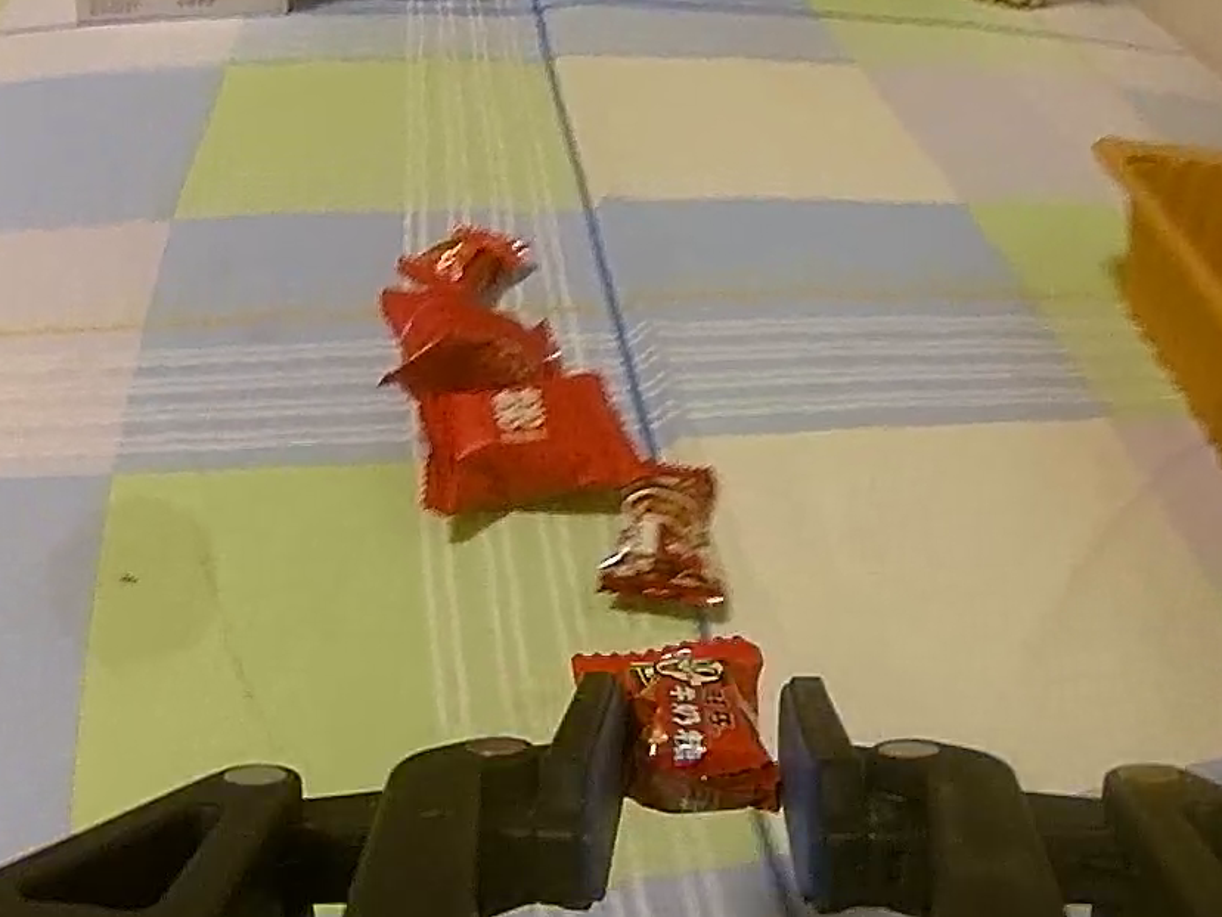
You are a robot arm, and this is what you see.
<question>If a printer prints this photo starting from its top edge, which of the red wrapped candy located at [701, 724] or the larger red packet located at [524, 443] gets printed first?</question>
<answer>the larger red packet</answer>
<question>With y growing downward, would a filter keeping objects whose y is smaller than the y of the red wrapped candy located at [701, 724] keep the larger red packet located at [524, 443]?</question>
<answer>yes</answer>
<question>If the camera faces along -z, as in OpenGL, which would have the smaller z coordinate, the red-and-white candy located at [664, 539] or the red wrapped candy located at [701, 724]?</question>
<answer>the red-and-white candy</answer>
